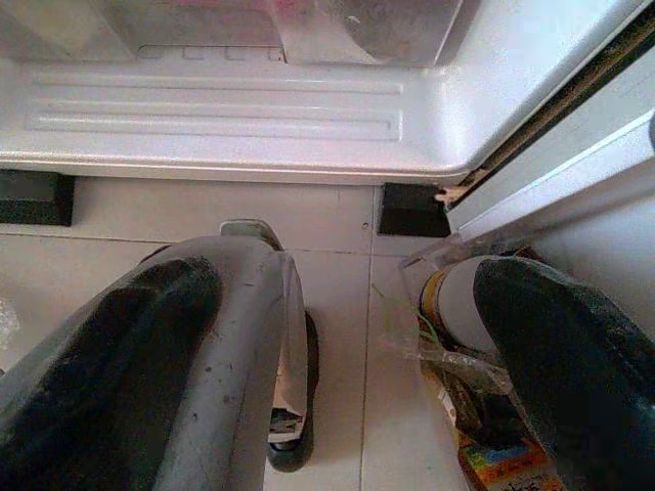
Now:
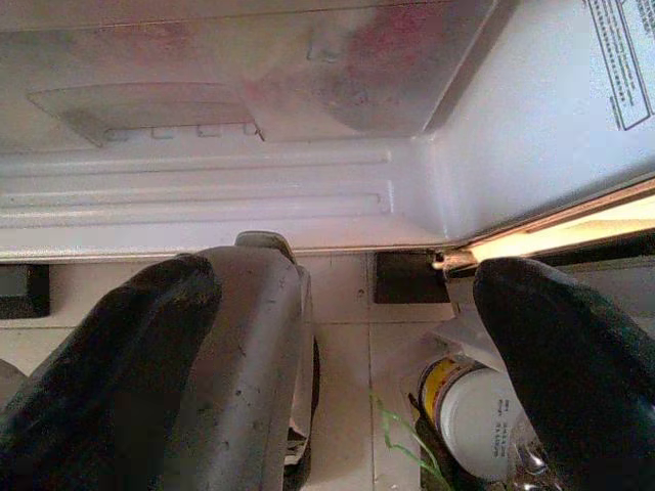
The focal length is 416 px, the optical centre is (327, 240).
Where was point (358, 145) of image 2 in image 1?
[374, 75]
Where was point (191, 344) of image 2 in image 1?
on the gripper
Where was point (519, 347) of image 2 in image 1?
on the gripper
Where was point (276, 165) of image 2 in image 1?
[297, 88]
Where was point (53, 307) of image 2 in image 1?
[75, 219]
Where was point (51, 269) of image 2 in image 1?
[76, 181]
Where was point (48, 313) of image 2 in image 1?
[70, 224]
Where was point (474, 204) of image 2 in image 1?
[477, 131]
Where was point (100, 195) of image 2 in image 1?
[132, 107]
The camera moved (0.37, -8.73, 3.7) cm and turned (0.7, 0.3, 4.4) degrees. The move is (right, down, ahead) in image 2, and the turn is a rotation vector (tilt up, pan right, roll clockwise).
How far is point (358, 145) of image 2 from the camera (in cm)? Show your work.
Same point in image 1: (374, 75)
Lens distortion: small
With the camera's turn undone = (374, 75) rotated by (-0.7, -0.3, -4.4) degrees = (359, 78)
Disparity in y = 78 - 145 = -67 px
Pixels from centre = 78 - 240 = -162 px
Depth = (focal length * move down - pixels from centre * move ahead) / disparity = (416 * (-8.73) - (-162) * 3.7) / (-67) = (-3631.68 - (-599.4)) / (-67) = -3032.28 / (-67) = 45.3 cm
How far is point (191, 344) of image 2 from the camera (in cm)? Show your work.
Same point in image 1: it moves with the camera, so can't triangulate
Estimated depth ≈ 8.9 cm
